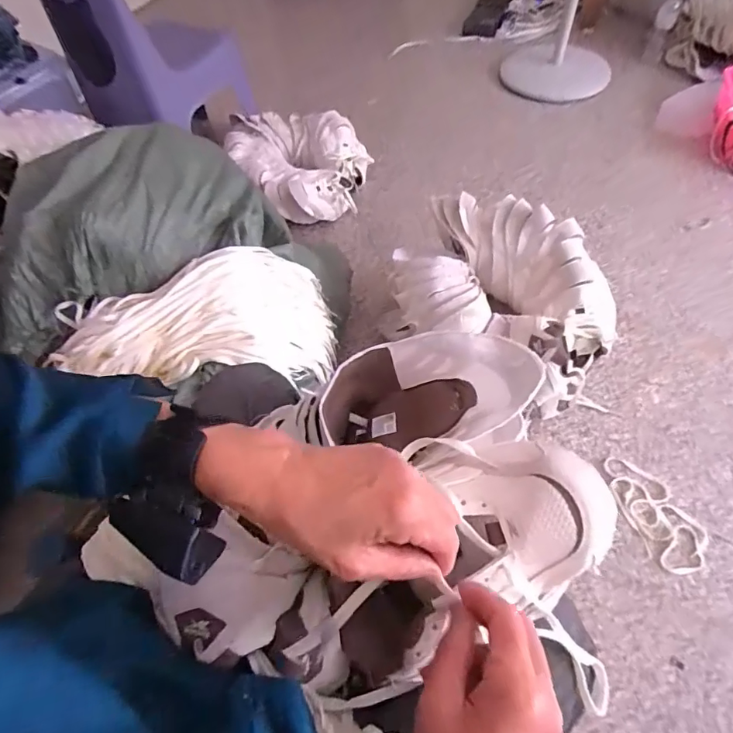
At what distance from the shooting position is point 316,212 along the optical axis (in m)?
1.28

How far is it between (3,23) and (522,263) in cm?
154.8

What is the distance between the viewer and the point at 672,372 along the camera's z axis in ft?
3.32

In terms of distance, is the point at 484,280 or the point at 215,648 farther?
the point at 484,280

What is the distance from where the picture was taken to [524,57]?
1.64 metres

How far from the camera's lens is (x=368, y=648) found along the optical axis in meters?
0.34

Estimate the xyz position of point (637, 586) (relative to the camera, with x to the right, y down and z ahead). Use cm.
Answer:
(46.1, 37.4, 79.5)

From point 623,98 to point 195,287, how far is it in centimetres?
151.2

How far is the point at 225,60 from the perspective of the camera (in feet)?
4.24

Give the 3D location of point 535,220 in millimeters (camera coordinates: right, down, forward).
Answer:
(315, -272, 869)

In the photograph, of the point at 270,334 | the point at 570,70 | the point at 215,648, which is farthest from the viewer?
the point at 570,70

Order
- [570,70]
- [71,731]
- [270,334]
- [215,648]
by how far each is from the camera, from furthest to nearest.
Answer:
1. [570,70]
2. [270,334]
3. [215,648]
4. [71,731]

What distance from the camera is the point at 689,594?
781 mm

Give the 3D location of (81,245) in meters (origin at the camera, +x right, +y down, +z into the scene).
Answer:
(-0.423, -0.180, 0.694)

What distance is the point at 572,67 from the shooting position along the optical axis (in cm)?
154.3

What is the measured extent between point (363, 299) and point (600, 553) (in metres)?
0.94

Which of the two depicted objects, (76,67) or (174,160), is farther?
(76,67)

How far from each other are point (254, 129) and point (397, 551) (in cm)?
145.4

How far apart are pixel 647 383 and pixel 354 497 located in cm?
95.9

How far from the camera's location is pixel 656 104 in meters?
1.43

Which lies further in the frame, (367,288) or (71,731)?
(367,288)

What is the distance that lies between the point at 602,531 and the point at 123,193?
2.691ft

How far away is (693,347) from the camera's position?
3.434ft
